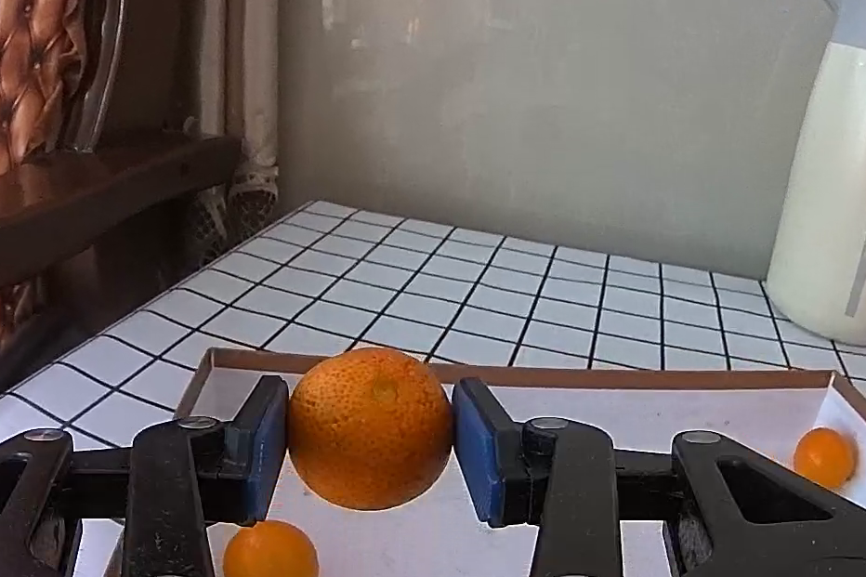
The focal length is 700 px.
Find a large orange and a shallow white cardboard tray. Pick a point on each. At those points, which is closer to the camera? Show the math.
Large orange: at (370, 416), depth: about 13.6 cm
Shallow white cardboard tray: at (431, 537), depth: about 26.7 cm
Comparison: 13.6 < 26.7
Answer: large orange
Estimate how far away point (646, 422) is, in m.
0.316
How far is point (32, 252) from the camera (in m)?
0.418
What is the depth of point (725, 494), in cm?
7.6
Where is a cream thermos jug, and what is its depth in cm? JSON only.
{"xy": [865, 190], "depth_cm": 40.1}
